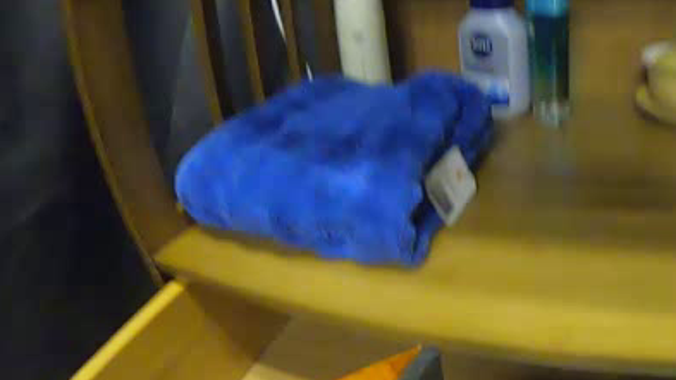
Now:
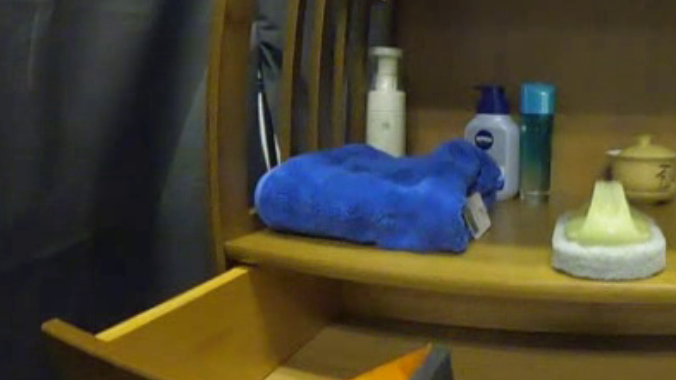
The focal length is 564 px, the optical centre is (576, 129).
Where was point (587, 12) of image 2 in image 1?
out of view
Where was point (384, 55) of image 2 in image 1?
out of view
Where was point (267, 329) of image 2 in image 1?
[224, 340]
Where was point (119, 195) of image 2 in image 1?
hidden
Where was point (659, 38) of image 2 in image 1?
out of view
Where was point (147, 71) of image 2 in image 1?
out of view
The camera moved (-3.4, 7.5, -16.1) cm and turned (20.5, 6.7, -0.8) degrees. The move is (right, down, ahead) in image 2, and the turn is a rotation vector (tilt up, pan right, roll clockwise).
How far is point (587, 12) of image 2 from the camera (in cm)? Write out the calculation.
Match in image 1: out of view, so can't triangulate
Depth by eye ≈ 70.0 cm
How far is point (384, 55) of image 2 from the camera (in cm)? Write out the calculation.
Match in image 1: out of view, so can't triangulate
Depth by eye ≈ 60.9 cm
